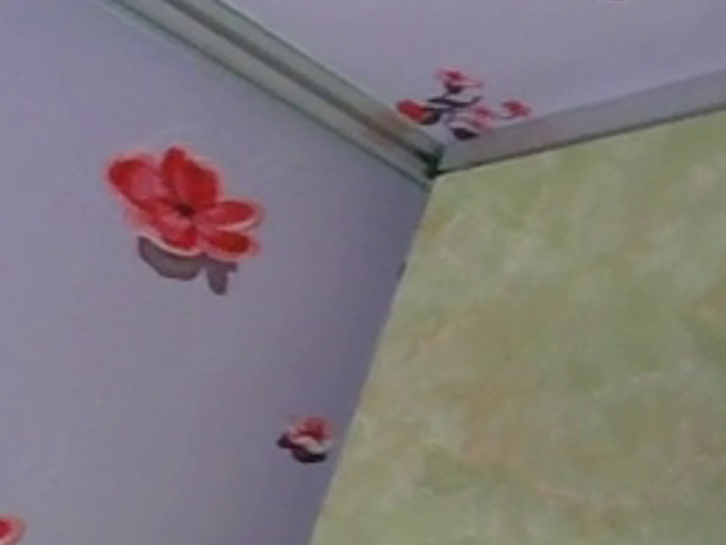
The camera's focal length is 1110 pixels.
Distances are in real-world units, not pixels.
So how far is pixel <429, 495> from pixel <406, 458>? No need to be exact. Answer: Approximately 4 cm.
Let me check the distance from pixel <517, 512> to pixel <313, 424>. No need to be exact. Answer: Approximately 27 cm.
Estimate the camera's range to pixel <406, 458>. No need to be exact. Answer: Approximately 68 cm.
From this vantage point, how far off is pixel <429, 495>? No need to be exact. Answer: Approximately 65 cm.
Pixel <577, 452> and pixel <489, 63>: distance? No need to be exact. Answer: Approximately 27 cm.
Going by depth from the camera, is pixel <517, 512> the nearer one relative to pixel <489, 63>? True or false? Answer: True.
